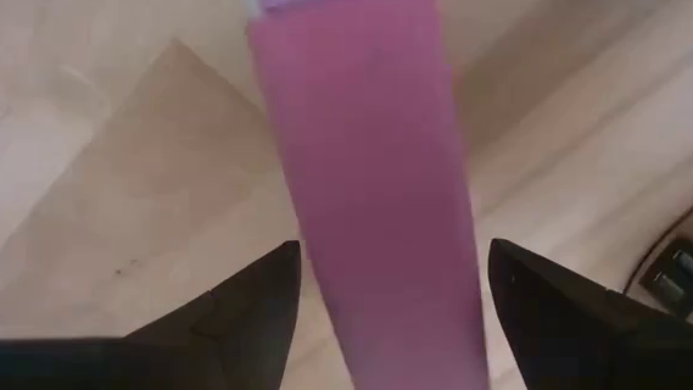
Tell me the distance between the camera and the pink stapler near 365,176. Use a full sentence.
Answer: Along the camera's viewing axis, the pink stapler near 365,176 is 7.1 cm out.
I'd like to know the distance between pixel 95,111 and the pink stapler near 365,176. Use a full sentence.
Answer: Going straight from pixel 95,111 to the pink stapler near 365,176 covers 9.3 cm.
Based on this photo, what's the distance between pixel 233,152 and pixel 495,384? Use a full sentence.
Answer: A string stretched from pixel 233,152 to pixel 495,384 would measure 18.4 cm.
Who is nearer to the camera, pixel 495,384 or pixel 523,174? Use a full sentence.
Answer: Checking pixel 495,384 against pixel 523,174, the one with less depth is pixel 523,174.
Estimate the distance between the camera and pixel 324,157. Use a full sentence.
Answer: Relative to the camera, pixel 324,157 sits at a depth of 7.0 cm.
